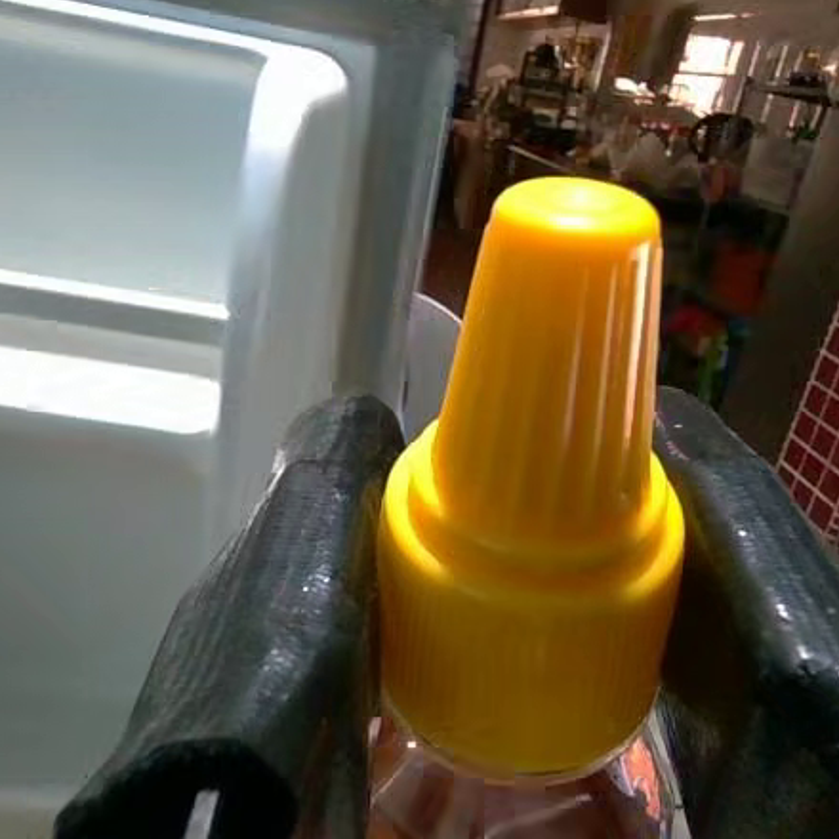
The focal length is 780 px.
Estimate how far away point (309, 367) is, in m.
0.36
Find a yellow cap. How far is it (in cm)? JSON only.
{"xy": [542, 479], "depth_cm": 6.3}
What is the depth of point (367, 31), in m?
0.33
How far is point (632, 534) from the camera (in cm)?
6.6
